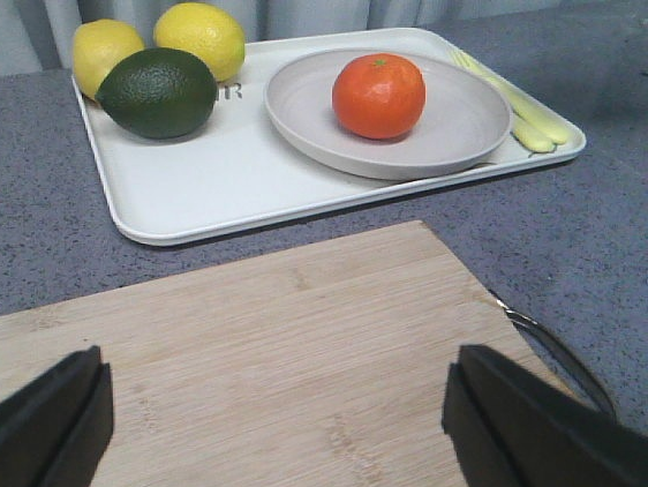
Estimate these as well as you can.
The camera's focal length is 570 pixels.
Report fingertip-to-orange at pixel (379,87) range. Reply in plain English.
Distance from the fingertips to the orange at pixel (379,87): 13.6 inches.
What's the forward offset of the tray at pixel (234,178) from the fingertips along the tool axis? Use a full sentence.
Along the gripper's pointing direction, the tray at pixel (234,178) lies ahead of the fingertips by 11.9 inches.
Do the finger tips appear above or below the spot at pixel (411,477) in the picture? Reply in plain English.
In the picture, the finger tips are above the spot at pixel (411,477).
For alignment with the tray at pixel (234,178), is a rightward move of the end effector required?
no
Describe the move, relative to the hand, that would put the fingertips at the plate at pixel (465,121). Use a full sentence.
In the end effector's own frame, reaching the plate at pixel (465,121) takes a move of 6.5 inches to the right, 0.2 inches up and 15.7 inches forward.
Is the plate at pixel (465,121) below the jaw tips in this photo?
No.
